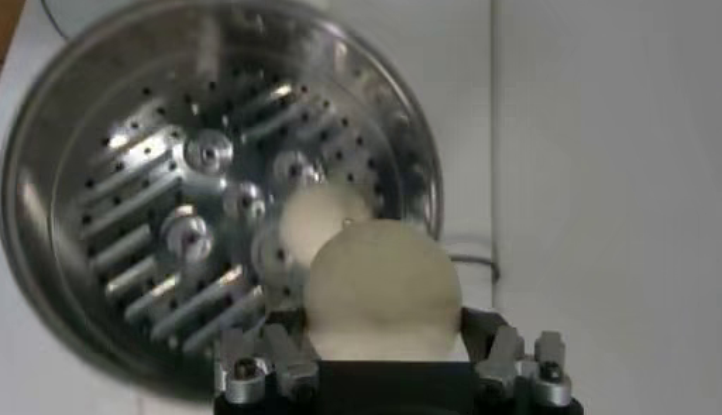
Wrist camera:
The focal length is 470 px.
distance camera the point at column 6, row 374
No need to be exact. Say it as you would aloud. four hundred thirty-six millimetres
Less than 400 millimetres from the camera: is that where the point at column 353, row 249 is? yes
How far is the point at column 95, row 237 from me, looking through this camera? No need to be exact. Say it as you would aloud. three hundred fifty-one millimetres
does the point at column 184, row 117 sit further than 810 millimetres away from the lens no
